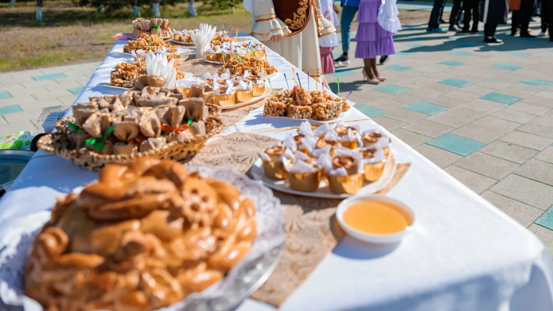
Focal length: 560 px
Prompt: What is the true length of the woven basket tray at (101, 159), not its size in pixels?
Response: 36.1 centimeters.

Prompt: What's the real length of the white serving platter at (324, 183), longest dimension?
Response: 24.9 centimeters.

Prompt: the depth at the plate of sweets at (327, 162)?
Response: 97.3 centimeters.

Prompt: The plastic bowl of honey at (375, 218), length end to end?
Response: 12.4 centimeters.

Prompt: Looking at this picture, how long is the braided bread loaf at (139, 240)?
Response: 32.2 centimeters.

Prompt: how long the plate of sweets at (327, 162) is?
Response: 25.6 centimeters.

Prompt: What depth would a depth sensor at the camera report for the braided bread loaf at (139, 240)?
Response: 72.6 centimeters.

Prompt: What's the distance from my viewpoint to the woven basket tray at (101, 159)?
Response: 103.2 centimeters.

